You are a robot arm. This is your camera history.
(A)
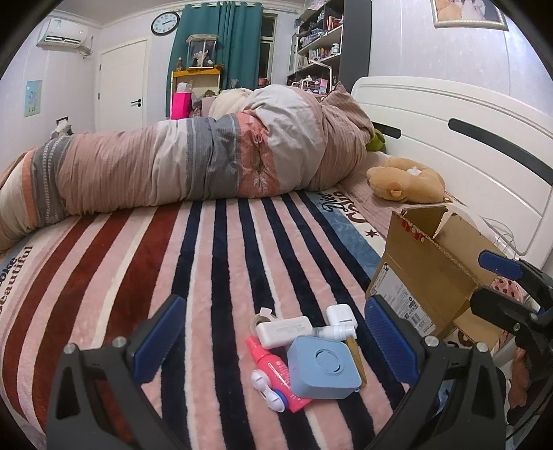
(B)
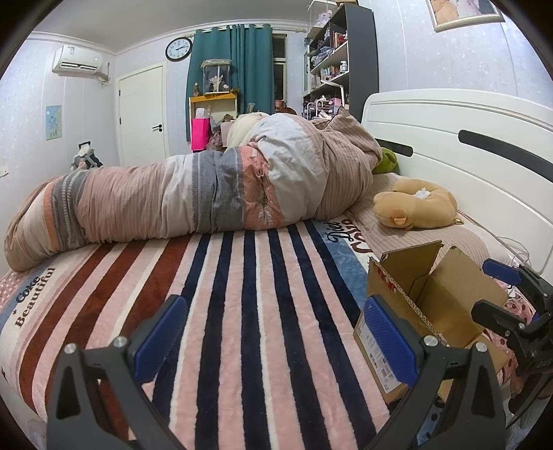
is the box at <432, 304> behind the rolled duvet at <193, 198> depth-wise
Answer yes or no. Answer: no
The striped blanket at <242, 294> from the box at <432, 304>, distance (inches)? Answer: 14.7 in
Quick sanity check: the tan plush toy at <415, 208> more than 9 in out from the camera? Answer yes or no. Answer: yes
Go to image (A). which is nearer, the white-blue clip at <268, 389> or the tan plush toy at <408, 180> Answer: the white-blue clip
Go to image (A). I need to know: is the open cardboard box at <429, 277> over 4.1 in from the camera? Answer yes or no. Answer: yes
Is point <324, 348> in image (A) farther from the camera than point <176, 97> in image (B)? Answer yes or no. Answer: no
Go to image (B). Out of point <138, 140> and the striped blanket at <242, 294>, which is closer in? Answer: the striped blanket at <242, 294>
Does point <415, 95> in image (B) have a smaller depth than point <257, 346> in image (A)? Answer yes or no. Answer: no
